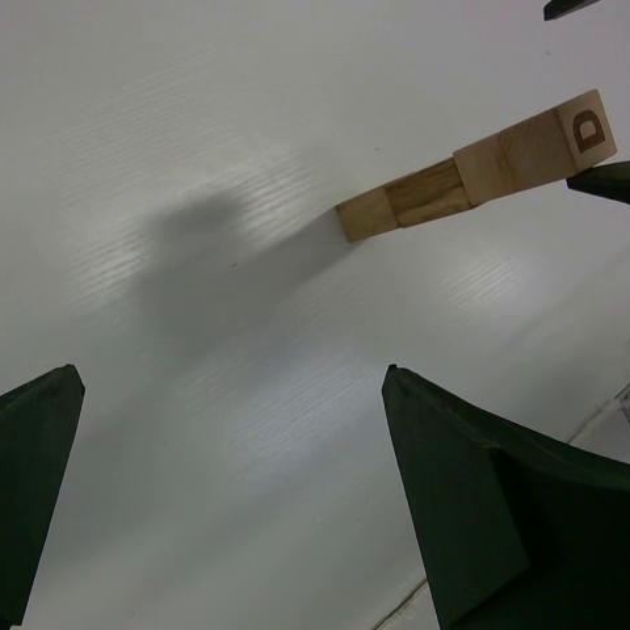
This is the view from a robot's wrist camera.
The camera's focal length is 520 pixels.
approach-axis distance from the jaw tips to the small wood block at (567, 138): 4.3in
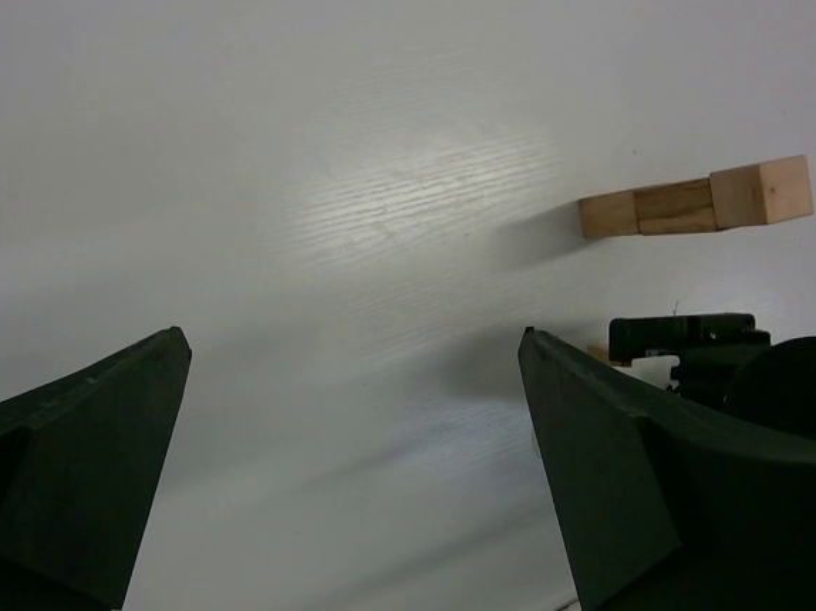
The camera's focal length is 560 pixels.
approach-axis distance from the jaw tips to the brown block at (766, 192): 4.4in
